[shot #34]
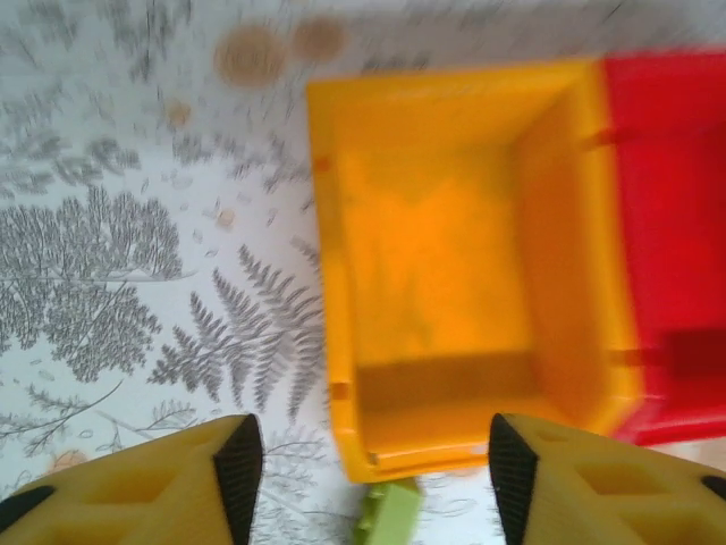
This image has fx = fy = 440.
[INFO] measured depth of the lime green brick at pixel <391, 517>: 0.221 metres
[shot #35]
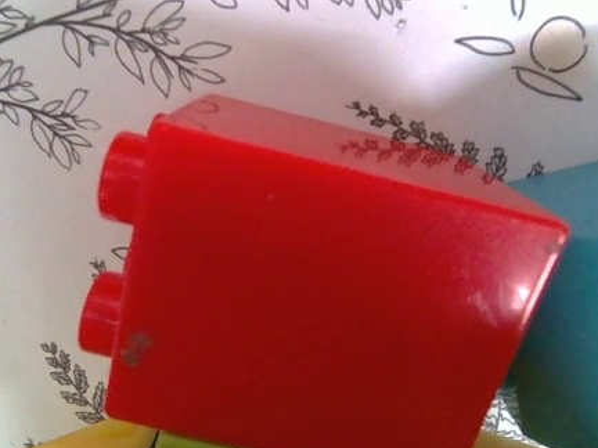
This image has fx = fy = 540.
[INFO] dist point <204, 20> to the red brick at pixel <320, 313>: 0.044 metres
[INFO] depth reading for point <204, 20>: 0.072 metres
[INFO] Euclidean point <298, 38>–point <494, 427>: 0.071 metres
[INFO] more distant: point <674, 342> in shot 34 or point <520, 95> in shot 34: Point <674, 342> in shot 34
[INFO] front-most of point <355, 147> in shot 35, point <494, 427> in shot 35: Point <355, 147> in shot 35
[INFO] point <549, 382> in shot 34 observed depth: 0.232 metres
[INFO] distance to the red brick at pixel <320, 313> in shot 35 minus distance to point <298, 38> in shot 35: -0.021 metres
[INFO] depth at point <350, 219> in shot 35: 0.050 metres
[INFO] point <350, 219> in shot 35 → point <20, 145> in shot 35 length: 0.055 metres
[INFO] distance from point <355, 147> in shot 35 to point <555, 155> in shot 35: 0.035 metres
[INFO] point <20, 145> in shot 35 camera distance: 0.077 metres
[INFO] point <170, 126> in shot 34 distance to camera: 0.251 metres
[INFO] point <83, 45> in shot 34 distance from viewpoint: 0.252 metres
